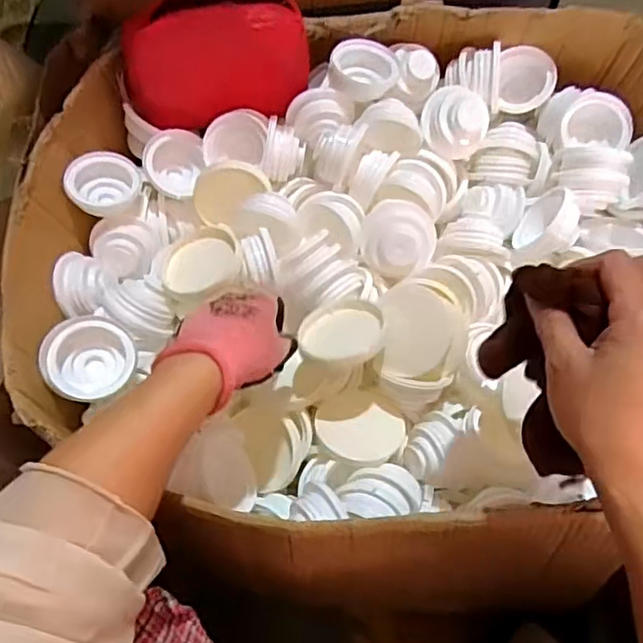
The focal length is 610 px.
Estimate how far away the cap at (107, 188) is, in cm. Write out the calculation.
Edges: (62, 182), (143, 182)
Physical size ≈ 8.6 cm
Size in the image = 143 - 62 = 81 px
Depth = focal length · physical size / size in the image = 610 · 8.6 / 81 = 64.8 cm
